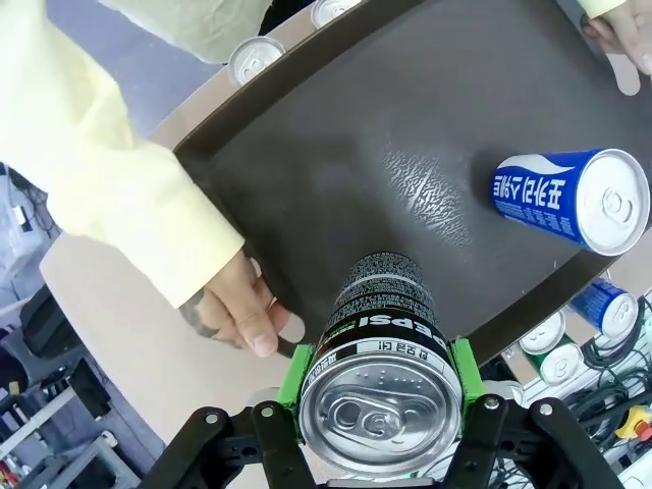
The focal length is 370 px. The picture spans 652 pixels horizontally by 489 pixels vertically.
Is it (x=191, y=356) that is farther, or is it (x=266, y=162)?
(x=191, y=356)

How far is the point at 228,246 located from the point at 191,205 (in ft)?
0.128

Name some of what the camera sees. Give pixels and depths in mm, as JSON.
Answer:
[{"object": "Pepsi can", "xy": [382, 417], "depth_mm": 103}, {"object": "tray", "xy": [335, 142], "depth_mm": 275}]

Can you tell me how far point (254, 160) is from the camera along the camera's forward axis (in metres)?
0.284

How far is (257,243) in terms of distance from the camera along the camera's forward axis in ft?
0.974

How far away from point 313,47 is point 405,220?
0.148 metres

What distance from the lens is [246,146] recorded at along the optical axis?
0.283 metres

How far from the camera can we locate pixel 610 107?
9.36 inches

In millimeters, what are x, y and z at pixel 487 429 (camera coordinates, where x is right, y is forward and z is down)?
(44, 85, 48)

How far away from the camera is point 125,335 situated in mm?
516

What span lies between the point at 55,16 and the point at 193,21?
160.7cm

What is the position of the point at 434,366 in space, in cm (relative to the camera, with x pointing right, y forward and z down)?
(3.2, 10.1, 3.4)

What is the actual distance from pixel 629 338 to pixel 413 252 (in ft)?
2.147

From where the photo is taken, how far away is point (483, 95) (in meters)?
0.253

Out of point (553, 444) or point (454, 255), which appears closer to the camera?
point (553, 444)

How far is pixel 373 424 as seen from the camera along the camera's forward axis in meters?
0.104

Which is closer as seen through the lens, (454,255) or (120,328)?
(454,255)

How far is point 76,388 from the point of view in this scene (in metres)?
1.605
